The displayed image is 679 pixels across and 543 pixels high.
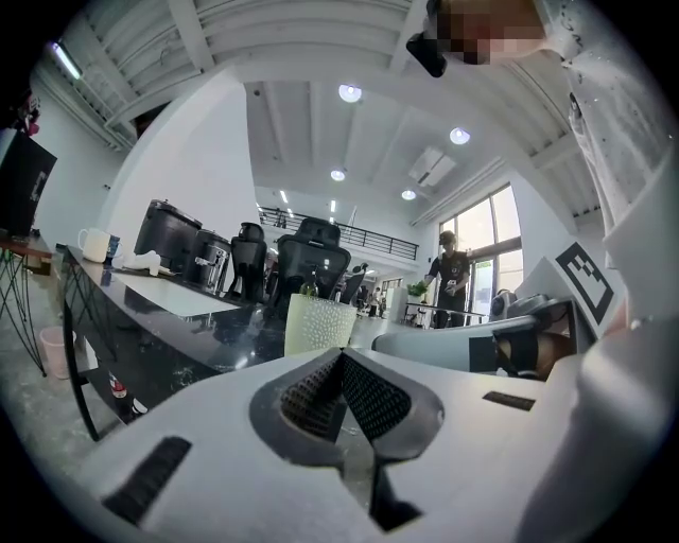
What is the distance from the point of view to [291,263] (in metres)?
1.096

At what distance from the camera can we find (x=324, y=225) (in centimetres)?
106.4

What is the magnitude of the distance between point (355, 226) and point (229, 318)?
265.51 inches

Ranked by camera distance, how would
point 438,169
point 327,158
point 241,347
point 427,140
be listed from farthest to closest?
point 327,158, point 438,169, point 427,140, point 241,347

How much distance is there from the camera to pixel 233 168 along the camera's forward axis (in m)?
2.303

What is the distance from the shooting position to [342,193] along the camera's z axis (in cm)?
617.9

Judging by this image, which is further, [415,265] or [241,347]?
[415,265]

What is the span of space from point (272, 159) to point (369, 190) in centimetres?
415.2

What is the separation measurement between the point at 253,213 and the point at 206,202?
1.849 m

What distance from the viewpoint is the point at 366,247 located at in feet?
22.335

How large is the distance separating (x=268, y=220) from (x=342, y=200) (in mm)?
3158

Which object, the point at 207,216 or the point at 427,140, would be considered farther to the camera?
the point at 427,140

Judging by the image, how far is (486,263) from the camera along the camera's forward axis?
4078 mm

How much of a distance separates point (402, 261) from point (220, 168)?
6.946m

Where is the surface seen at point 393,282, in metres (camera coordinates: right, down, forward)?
(2.463, 0.586, 7.254)

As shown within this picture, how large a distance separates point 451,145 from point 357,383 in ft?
18.815

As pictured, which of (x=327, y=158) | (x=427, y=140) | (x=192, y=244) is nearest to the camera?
(x=192, y=244)

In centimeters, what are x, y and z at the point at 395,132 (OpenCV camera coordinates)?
(159.6, -402.6, 367.3)

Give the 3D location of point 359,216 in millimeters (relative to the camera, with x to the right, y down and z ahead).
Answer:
(799, -2264, 6577)

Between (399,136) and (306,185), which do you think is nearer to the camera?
(399,136)

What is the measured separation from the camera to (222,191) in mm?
2154

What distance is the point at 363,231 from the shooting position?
22.034 ft

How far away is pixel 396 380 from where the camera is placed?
0.067 m
